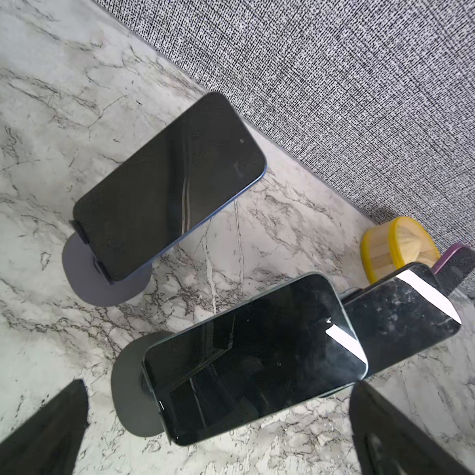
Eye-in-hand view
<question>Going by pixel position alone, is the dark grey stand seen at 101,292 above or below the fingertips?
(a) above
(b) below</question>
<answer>(a) above</answer>
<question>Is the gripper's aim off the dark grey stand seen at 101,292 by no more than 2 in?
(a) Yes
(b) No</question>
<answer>(b) No</answer>
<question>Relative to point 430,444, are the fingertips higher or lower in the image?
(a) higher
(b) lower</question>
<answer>(a) higher</answer>
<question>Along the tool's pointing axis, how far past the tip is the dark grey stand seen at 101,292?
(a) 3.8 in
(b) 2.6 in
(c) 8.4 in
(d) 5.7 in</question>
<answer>(d) 5.7 in</answer>
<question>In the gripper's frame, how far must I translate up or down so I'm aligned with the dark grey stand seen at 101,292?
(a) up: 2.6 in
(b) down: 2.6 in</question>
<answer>(b) down: 2.6 in</answer>
